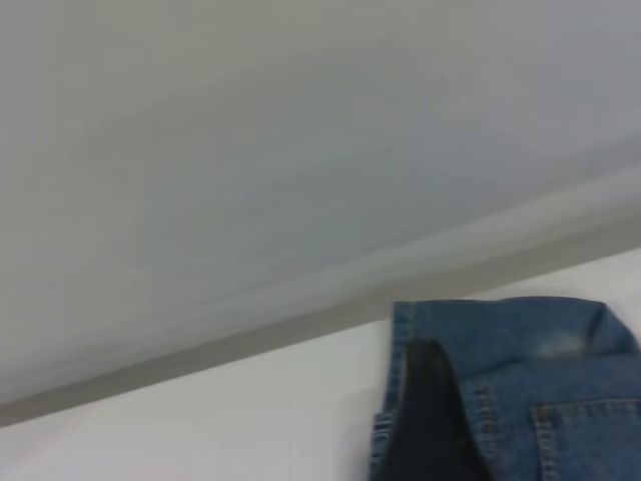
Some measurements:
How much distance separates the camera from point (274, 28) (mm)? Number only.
371
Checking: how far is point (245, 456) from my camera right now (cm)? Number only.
57.1
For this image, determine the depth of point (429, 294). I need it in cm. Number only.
62.2
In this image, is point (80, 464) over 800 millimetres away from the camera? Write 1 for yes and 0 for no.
0
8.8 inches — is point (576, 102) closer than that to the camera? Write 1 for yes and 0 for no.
0
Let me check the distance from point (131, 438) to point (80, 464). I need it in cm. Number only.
5.3
